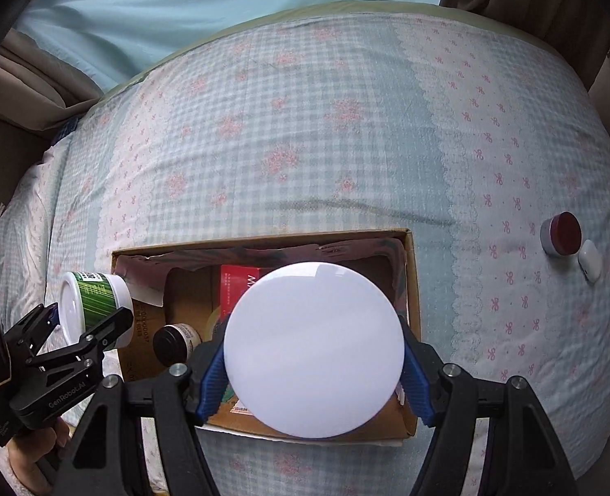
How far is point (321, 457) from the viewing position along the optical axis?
0.239 metres

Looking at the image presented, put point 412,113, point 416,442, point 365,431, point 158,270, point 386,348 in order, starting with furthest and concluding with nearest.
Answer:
1. point 158,270
2. point 412,113
3. point 416,442
4. point 365,431
5. point 386,348

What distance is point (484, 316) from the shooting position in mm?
226

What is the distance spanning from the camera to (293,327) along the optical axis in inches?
3.46

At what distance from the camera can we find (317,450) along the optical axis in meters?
0.242

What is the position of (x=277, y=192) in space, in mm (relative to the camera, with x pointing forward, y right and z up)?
(298, -33, 68)

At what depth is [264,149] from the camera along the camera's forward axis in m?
0.312

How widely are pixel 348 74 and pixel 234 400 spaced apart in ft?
1.446

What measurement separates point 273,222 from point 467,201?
9.16 inches

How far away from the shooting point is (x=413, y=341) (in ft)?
0.288

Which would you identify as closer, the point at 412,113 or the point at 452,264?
the point at 452,264

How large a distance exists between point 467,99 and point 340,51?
0.685ft

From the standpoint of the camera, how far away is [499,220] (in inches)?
9.10

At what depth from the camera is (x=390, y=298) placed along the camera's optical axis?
0.248 meters

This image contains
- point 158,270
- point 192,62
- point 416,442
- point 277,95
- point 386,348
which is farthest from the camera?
point 192,62

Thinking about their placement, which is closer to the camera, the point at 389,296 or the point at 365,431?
the point at 365,431

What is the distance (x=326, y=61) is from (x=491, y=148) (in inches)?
10.77

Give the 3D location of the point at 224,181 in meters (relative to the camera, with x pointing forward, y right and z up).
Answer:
(0.320, -0.109, 0.091)

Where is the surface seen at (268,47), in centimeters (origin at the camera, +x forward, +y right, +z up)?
(34.2, -6.8, 36.0)

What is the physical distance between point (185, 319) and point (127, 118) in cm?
49.1

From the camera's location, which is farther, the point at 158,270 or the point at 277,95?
the point at 277,95

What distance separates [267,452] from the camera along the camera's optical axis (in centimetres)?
25.4
